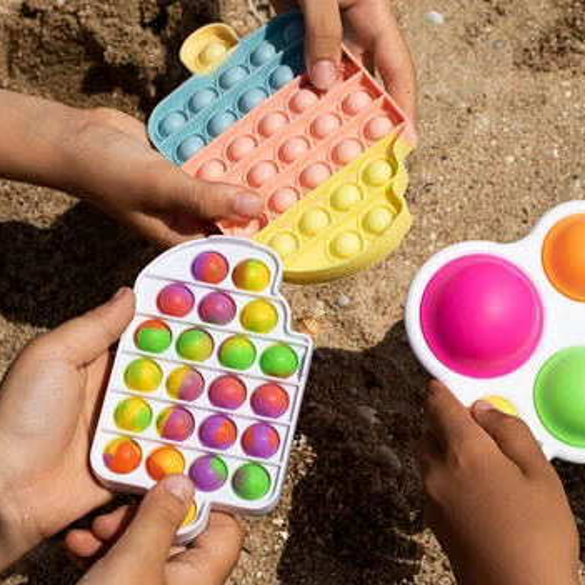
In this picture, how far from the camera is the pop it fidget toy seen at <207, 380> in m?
0.657 metres.
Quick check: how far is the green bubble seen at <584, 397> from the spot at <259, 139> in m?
0.215 metres.
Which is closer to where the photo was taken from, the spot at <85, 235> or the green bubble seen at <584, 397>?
The green bubble seen at <584, 397>.
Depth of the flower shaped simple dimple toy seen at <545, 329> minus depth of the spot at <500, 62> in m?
-0.159 metres.
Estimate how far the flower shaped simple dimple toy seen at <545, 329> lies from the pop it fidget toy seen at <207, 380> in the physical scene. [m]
0.167 metres.
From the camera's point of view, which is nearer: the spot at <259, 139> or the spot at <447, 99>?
The spot at <259, 139>.
